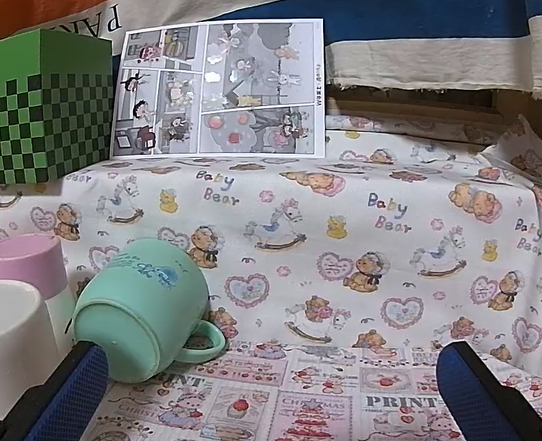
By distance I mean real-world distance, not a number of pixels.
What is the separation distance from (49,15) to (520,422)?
525mm

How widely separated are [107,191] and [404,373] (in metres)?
0.288

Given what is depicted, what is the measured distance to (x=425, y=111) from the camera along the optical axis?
1.313 ft

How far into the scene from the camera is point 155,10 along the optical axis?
40.1cm

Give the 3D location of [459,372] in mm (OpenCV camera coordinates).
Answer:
(49, 39, 89)

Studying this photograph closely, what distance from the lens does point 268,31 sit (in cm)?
39.8

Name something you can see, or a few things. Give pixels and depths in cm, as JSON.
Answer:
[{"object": "comic sheet", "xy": [223, 89], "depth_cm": 39.5}, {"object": "mint green cup", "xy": [139, 311], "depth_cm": 24.6}]

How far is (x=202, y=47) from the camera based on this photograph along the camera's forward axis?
1.309 feet

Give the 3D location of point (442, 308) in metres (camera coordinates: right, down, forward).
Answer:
(0.146, 0.075, 0.309)

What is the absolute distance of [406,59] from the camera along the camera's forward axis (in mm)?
316

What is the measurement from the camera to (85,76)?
0.339m

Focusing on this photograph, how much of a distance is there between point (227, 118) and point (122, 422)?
0.296 meters

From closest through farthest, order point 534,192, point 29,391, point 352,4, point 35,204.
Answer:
point 29,391 → point 534,192 → point 35,204 → point 352,4

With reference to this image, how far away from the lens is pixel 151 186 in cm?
30.9

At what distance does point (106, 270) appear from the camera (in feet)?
0.902

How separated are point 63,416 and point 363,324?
0.284 m

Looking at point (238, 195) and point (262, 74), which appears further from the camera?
point (262, 74)

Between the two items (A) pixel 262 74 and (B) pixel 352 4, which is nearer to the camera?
(B) pixel 352 4
